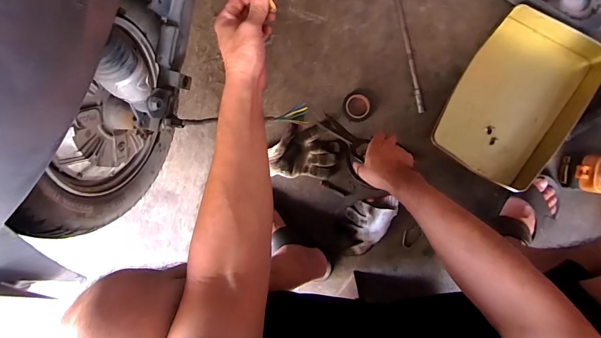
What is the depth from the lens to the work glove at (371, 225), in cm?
67.6
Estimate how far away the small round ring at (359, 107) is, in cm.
68.2
